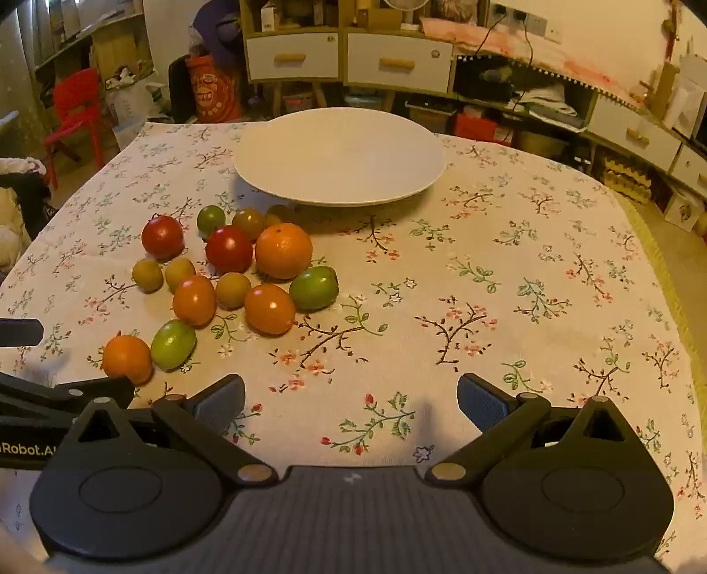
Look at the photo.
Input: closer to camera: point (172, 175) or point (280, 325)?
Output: Point (280, 325).
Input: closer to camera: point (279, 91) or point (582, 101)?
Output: Point (582, 101).
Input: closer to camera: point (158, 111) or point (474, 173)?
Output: Point (474, 173).
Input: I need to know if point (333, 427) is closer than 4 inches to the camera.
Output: No.
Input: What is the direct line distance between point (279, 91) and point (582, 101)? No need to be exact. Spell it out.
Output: Forty-six inches.
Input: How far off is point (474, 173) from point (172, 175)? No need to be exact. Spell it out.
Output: Fourteen inches.
